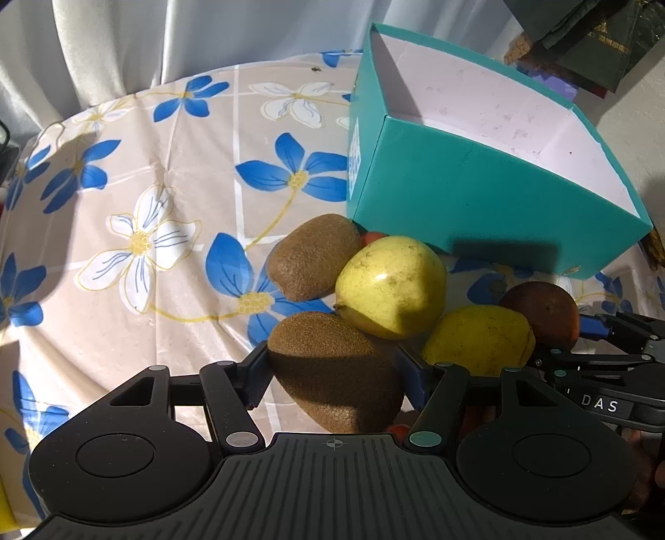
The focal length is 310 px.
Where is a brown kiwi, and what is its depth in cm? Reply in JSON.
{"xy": [331, 370], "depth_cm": 12.4}
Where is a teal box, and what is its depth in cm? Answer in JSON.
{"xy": [467, 158], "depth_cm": 15.4}
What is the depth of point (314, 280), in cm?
18.5
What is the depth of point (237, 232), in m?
0.23
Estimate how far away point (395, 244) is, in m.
0.17
